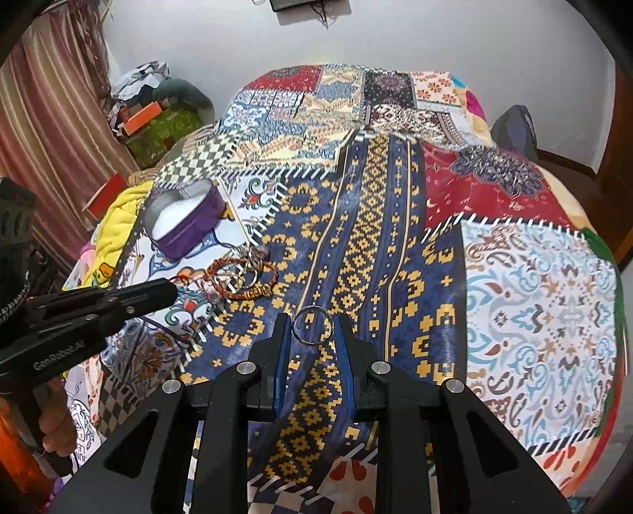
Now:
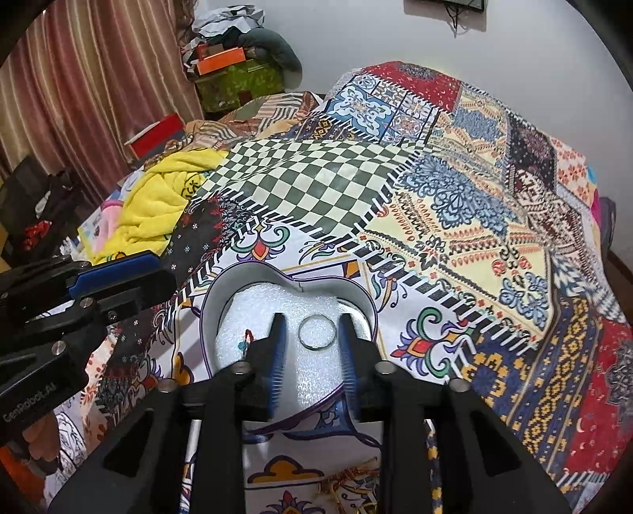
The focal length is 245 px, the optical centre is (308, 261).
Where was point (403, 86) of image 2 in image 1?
[273, 88]
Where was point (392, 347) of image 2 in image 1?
[238, 205]
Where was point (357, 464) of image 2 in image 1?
[221, 257]
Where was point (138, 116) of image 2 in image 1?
[85, 185]
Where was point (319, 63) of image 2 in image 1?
[224, 94]
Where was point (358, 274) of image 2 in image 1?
[218, 183]
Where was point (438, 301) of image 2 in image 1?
[255, 174]
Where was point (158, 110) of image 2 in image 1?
[101, 176]
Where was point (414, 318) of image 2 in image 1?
[246, 188]
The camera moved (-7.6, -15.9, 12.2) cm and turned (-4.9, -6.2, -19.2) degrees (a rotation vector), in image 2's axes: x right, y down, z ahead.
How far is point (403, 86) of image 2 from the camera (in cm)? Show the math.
In image 1: (273, 88)
Lens distortion: too large to triangulate
Estimated depth ≈ 41.2 cm
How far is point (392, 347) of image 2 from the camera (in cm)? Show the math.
In image 1: (238, 205)
Lens distortion: too large to triangulate
Estimated depth ≈ 14.1 cm
